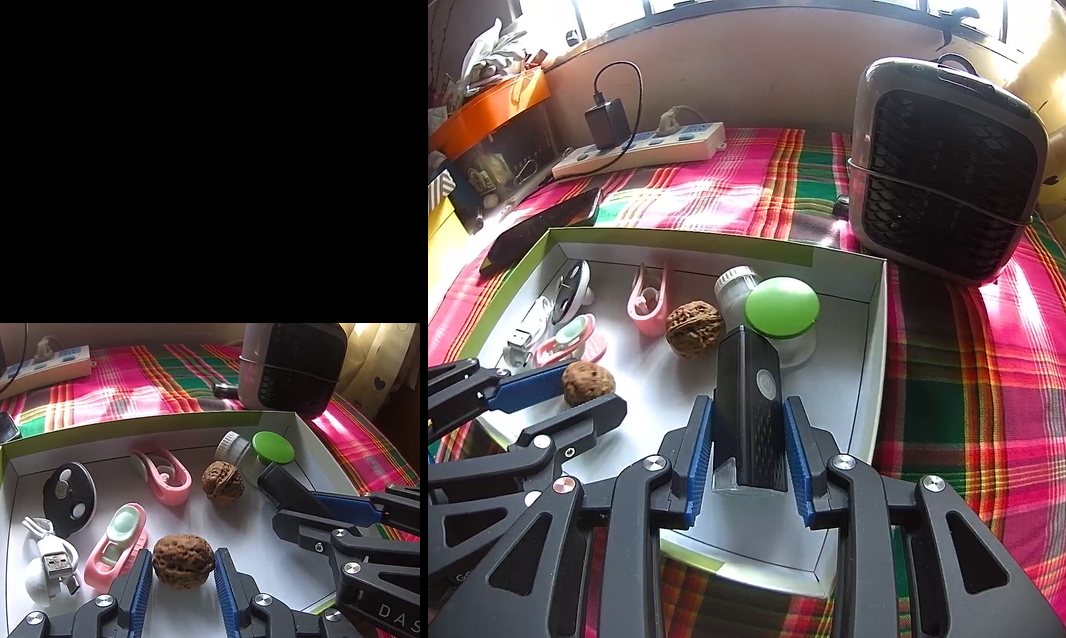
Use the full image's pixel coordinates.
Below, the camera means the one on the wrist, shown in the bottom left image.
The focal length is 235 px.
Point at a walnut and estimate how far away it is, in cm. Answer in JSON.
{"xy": [183, 565], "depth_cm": 10.5}
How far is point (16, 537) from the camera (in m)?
0.12
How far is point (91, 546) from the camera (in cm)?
13.0
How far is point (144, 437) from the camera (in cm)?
16.4
